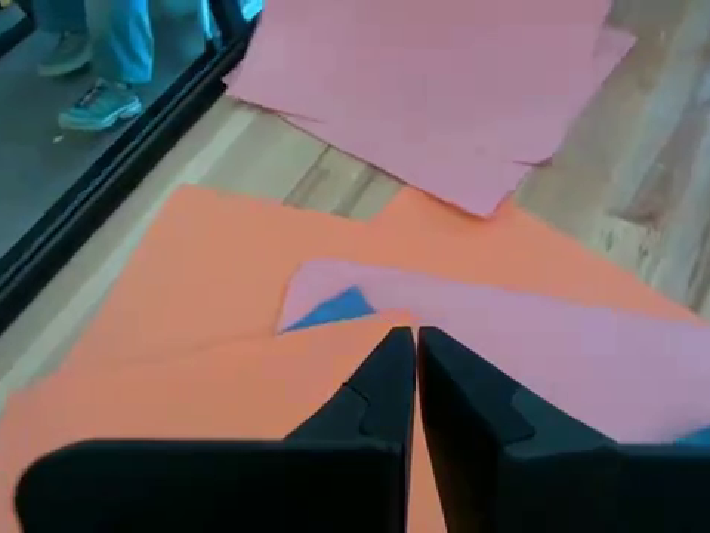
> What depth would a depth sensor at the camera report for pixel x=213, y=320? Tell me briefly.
35.0 cm or so.
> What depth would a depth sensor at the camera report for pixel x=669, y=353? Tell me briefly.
27.8 cm or so.
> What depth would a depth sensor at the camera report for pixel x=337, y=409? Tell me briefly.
6.7 cm or so.
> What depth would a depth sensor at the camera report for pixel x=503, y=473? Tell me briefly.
5.5 cm or so.
